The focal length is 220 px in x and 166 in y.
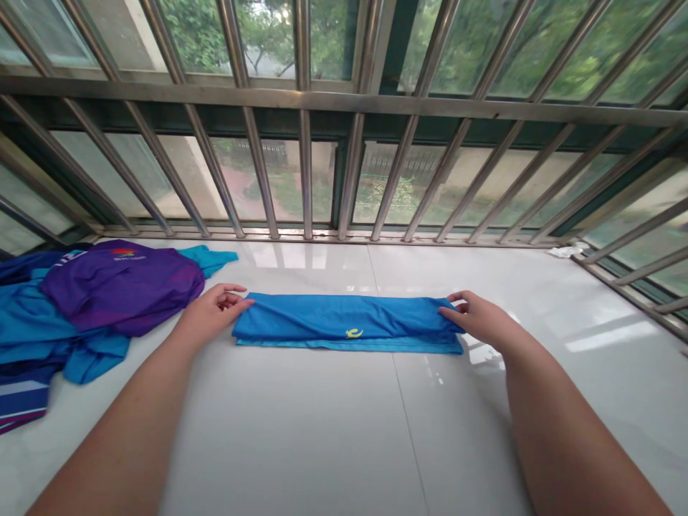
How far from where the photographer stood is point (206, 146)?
0.412 meters

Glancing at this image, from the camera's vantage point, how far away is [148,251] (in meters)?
0.486

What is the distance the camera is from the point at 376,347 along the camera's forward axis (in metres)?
0.432

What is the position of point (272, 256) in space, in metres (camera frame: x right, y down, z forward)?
(-0.250, -0.009, 0.755)

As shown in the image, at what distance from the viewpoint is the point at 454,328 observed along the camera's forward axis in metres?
0.434

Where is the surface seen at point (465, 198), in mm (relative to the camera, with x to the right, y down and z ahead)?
(301, -198, 563)

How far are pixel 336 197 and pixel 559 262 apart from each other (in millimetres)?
723

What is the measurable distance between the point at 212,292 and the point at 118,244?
308mm

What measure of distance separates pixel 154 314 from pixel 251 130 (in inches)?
19.56

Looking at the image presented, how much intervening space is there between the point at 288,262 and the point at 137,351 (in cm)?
48.7

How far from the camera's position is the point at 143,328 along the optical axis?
406 millimetres

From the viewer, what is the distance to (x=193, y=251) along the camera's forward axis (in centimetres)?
56.2

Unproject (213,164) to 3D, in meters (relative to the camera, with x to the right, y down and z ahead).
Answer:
(-0.279, -0.265, 0.447)

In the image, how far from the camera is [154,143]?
1.314ft

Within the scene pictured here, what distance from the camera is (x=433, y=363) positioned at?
0.418 metres

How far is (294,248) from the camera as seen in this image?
723 millimetres
